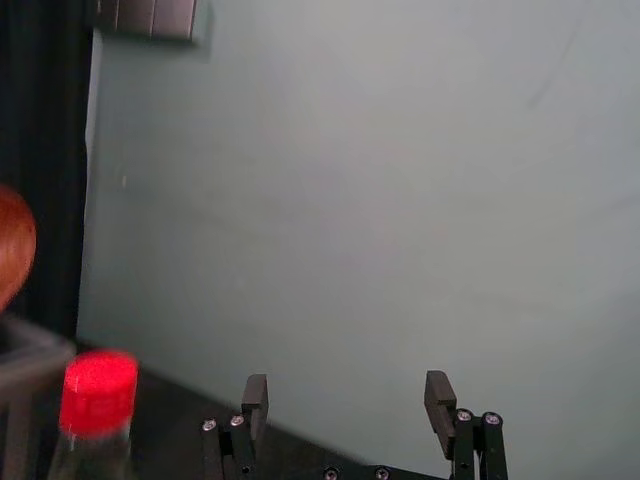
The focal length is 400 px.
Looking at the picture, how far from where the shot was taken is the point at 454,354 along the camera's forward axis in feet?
2.130

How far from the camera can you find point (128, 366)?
0.181 m

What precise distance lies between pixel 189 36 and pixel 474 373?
775mm

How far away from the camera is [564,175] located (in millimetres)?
573

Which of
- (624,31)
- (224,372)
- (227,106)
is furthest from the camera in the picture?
(224,372)

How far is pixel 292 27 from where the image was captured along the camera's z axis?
685 mm

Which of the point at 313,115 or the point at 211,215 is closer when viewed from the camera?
the point at 313,115

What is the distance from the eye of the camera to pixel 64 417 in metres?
0.164

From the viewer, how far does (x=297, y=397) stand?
29.74 inches

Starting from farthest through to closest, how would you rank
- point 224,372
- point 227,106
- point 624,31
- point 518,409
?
point 224,372 → point 227,106 → point 518,409 → point 624,31

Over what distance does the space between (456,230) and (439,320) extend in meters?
0.152

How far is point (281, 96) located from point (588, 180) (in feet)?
1.668

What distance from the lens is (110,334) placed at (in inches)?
35.30

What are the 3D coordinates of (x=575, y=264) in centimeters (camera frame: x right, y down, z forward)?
(38.0, 3.5, 57.9)

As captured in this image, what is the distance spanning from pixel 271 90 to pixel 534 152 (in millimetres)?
449

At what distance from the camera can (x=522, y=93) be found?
0.580 m

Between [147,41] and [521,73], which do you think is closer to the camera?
[521,73]

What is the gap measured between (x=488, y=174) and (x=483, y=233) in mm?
92

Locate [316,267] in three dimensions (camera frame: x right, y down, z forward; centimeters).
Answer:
(-0.5, 4.8, 71.7)

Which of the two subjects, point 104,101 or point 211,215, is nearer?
point 211,215

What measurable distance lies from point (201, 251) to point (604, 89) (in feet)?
2.371

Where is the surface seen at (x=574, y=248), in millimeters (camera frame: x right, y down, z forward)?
(377, 11, 577)

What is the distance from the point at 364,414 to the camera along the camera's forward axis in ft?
2.340
